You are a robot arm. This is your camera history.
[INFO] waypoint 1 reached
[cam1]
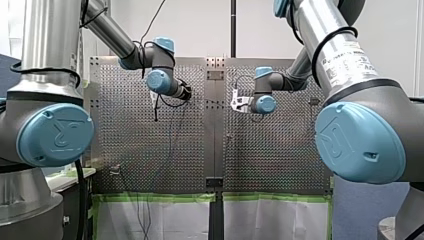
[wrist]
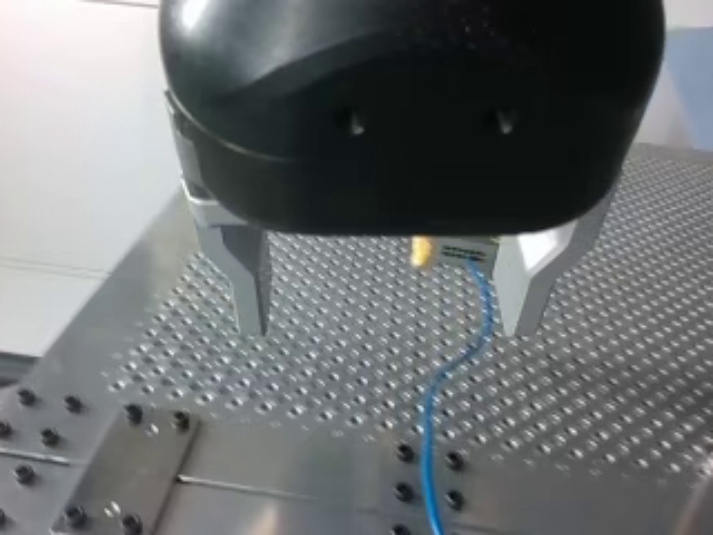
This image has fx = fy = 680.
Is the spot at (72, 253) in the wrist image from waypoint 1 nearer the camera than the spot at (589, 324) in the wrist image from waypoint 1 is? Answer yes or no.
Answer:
no
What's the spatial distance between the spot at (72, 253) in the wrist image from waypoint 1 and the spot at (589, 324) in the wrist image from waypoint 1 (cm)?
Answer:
152.6 centimeters
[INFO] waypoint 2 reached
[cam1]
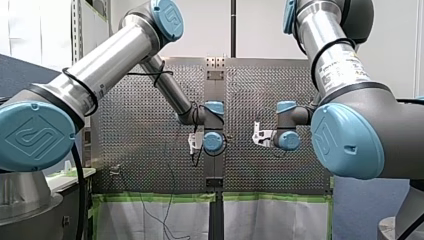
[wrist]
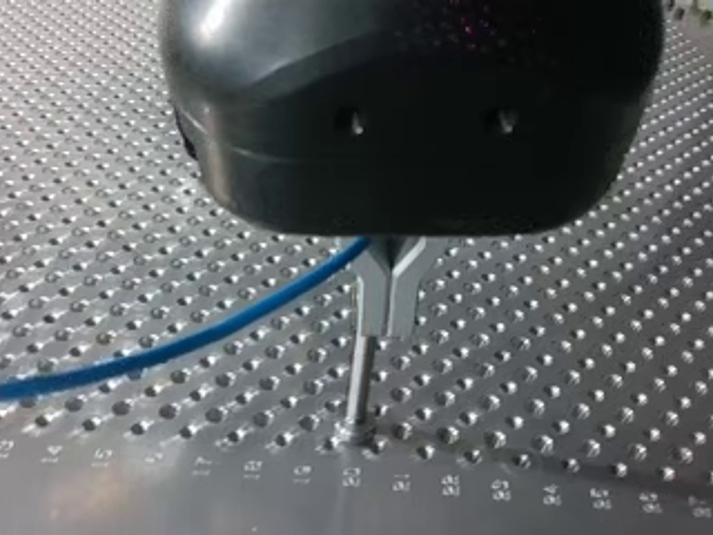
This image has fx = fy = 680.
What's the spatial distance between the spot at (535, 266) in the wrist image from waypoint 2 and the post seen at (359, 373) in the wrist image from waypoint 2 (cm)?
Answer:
16.5 centimeters
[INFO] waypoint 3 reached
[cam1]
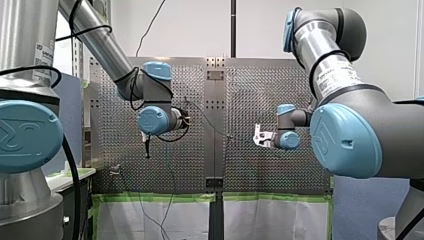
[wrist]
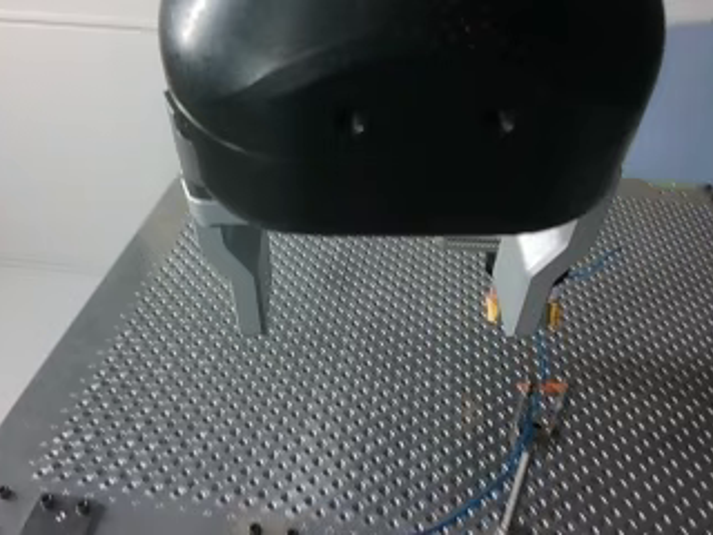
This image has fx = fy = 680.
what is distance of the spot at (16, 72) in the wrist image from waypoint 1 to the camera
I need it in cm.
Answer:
152.9 centimeters
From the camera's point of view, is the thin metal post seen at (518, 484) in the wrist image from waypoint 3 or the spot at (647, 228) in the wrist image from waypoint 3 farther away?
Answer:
the spot at (647, 228) in the wrist image from waypoint 3
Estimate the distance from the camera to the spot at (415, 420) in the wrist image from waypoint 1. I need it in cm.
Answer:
44.3 centimeters
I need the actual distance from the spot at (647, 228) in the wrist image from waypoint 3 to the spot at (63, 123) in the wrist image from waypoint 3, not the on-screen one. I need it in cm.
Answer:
135.4 centimeters
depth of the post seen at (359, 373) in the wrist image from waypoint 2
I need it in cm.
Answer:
26.3 centimeters
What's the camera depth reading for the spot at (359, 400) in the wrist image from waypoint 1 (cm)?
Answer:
45.9 centimeters
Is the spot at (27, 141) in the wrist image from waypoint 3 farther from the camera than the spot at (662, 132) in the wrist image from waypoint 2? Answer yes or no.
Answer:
yes
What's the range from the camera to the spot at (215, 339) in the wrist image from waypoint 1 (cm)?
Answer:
49.7 centimeters
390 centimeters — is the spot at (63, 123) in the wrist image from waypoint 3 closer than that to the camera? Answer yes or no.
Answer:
yes
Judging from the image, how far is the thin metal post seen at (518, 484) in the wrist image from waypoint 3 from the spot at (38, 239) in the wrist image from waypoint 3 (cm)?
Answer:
171.9 centimeters
